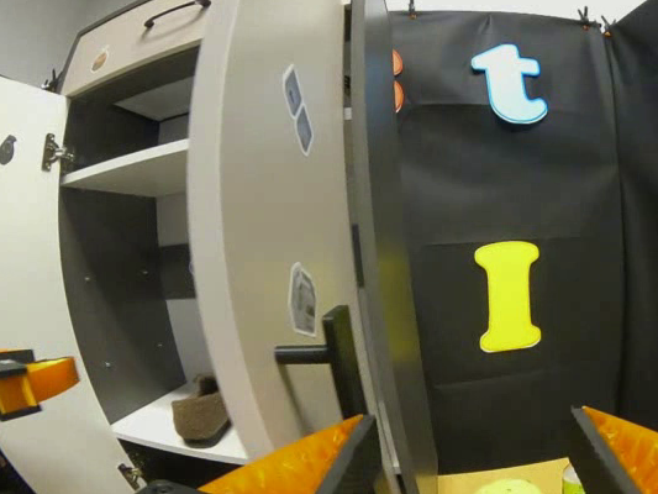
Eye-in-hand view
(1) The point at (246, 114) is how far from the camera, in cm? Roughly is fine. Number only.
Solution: 17
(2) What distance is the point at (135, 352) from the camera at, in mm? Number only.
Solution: 674
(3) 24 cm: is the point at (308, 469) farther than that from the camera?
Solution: no
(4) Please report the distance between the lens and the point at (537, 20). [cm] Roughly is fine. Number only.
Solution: 90
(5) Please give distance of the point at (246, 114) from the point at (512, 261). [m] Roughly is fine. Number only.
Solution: 0.90
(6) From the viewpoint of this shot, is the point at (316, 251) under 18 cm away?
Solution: no
